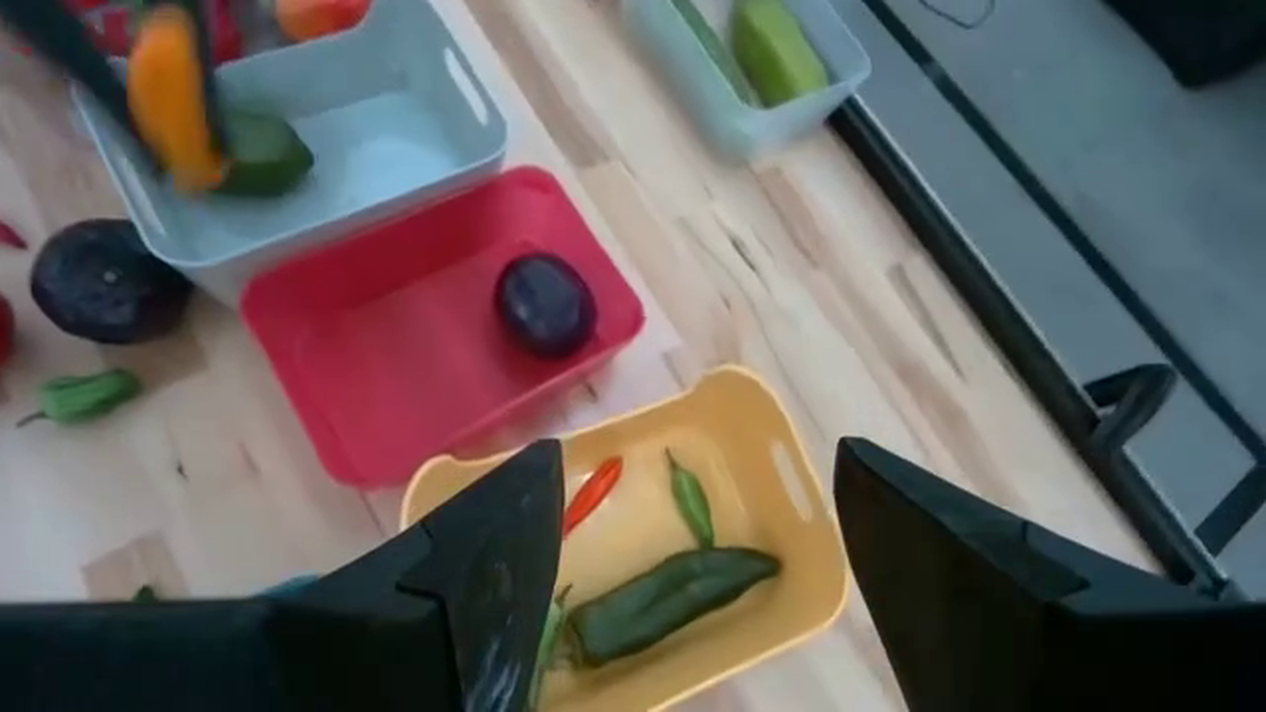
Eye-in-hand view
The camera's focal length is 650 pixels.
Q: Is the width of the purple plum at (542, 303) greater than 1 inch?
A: yes
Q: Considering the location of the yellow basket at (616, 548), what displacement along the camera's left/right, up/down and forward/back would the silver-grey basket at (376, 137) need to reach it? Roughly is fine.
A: right: 7 inches, down: 10 inches, back: 3 inches
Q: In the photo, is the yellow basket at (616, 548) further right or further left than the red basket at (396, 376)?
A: right
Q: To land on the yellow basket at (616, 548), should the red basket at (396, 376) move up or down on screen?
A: down
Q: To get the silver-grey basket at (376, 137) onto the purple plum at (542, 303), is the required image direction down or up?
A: down
